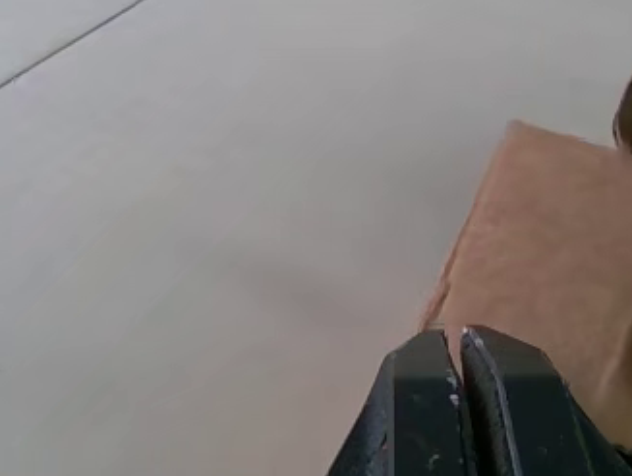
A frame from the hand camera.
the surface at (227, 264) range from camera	19.5 centimeters.
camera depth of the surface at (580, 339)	10.3 centimeters.
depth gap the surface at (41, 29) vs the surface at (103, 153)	3.6 centimeters.
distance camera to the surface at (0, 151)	21.7 centimeters.
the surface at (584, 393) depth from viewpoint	9.7 centimeters.
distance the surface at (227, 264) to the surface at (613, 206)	10.4 centimeters.
